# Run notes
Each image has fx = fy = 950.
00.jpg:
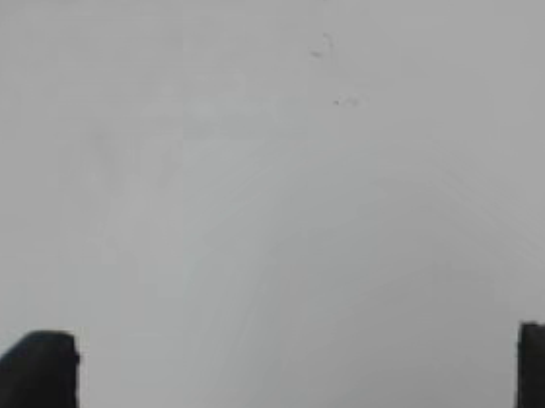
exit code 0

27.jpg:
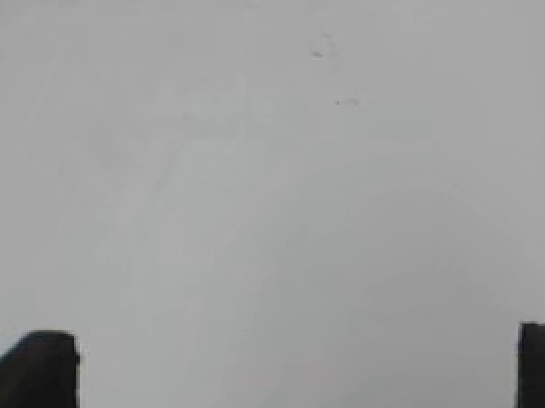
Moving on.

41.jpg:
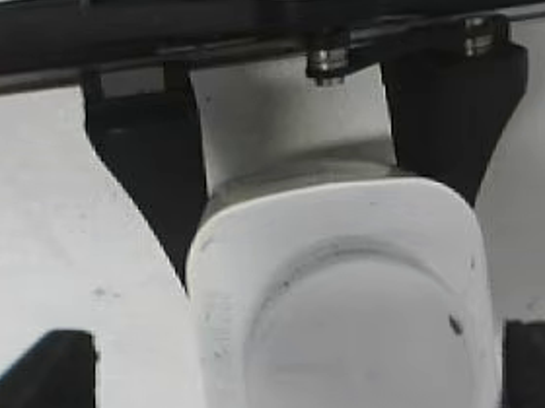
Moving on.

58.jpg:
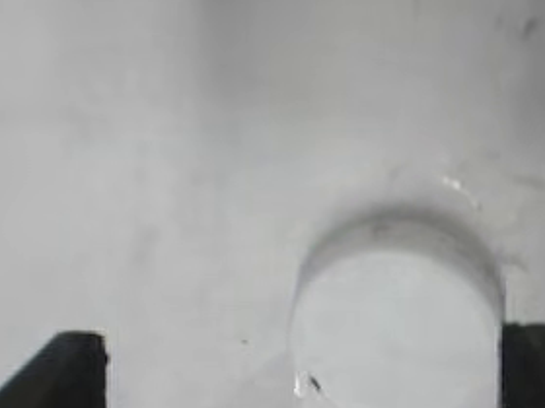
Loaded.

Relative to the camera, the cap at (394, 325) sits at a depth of 164 mm.
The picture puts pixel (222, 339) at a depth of 182 mm.
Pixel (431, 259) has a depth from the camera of 158 mm.
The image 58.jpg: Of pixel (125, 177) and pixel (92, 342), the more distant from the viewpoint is pixel (125, 177).
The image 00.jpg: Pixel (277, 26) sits 480 mm from the camera.
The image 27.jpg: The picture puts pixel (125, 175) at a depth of 419 mm.
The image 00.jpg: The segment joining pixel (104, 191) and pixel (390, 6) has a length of 181 mm.
